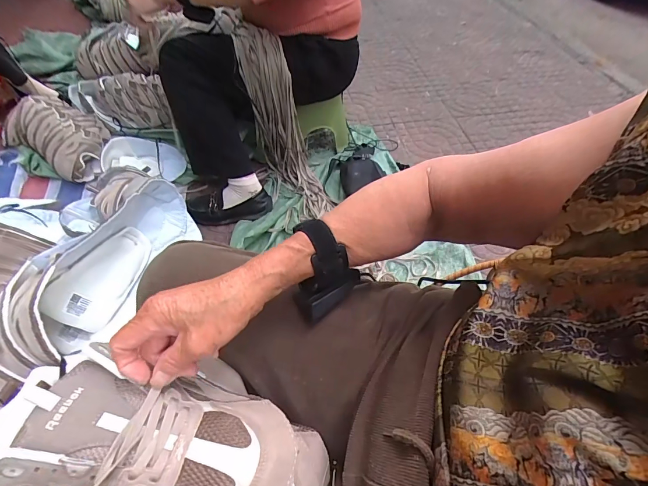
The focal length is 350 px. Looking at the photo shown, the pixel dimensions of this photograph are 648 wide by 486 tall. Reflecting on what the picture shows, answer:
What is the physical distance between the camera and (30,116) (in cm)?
111.7

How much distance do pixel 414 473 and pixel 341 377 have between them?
0.126 metres

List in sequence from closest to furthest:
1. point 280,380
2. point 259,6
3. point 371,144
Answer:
point 280,380 → point 259,6 → point 371,144

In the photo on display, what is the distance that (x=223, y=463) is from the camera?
0.268m

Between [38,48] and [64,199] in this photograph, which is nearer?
[64,199]

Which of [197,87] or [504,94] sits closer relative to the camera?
[197,87]

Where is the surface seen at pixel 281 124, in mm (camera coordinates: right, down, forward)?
(-120, -329, 982)

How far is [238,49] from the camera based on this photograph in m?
0.854

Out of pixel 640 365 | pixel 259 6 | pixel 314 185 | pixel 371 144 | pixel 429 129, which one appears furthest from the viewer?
pixel 429 129

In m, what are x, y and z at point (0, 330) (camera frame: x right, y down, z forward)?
(-0.326, 0.088, 0.355)

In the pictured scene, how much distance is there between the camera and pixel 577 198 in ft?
0.666

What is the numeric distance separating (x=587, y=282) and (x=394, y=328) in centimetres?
18.6

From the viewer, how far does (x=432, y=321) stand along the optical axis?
1.156ft

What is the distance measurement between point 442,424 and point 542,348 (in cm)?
9.3

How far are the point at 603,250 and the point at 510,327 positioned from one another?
0.253 ft

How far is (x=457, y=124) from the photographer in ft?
4.529

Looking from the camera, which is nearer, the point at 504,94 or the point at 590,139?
the point at 590,139

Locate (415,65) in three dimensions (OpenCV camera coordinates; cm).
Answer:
(44.9, -86.9, 172.3)

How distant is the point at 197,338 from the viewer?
0.271 m

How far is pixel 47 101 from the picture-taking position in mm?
1182

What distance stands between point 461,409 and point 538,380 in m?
0.051

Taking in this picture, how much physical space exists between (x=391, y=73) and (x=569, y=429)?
5.769 feet

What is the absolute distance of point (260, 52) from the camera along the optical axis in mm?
845
